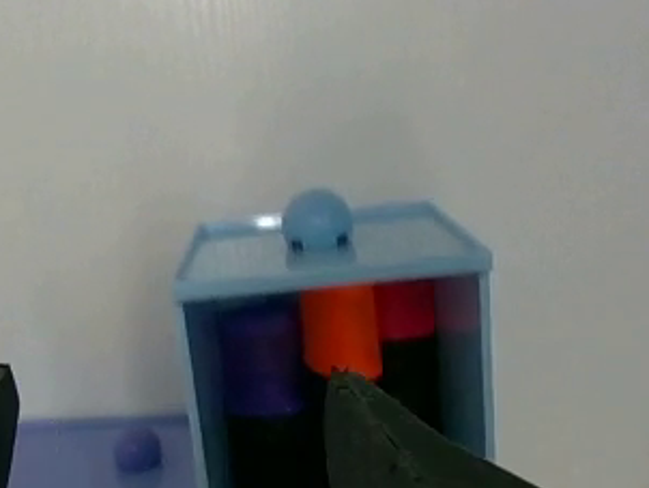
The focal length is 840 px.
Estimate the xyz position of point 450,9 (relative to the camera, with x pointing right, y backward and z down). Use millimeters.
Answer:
(46, -332, -88)

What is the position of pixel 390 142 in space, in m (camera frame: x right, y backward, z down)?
(0.025, -0.342, -0.040)

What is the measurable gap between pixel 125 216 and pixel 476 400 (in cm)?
17.9

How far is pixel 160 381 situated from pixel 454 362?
16.6 centimetres

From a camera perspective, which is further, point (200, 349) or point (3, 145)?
point (3, 145)

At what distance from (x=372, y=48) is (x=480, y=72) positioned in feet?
0.139

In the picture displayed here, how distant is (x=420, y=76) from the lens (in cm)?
33.7

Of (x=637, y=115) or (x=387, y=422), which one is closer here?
(x=387, y=422)

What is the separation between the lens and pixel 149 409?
0.362 m

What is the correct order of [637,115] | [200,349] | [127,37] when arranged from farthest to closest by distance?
[637,115] → [127,37] → [200,349]

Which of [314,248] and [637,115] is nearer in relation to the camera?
[314,248]

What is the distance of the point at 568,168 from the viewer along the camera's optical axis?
13.79 inches

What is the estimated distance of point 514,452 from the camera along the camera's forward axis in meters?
0.379

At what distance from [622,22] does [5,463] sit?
286 millimetres

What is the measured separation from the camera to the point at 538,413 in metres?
0.375

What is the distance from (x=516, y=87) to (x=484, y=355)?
6.45 inches

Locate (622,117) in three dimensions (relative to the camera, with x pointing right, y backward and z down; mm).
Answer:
(113, -347, -48)

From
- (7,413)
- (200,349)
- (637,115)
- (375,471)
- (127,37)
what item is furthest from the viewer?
(637,115)

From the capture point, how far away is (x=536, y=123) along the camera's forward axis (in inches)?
13.58

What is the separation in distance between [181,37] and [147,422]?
163mm

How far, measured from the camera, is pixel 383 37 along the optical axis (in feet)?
1.090

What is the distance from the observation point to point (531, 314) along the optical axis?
1.195 feet

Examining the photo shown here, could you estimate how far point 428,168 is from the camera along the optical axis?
346 mm
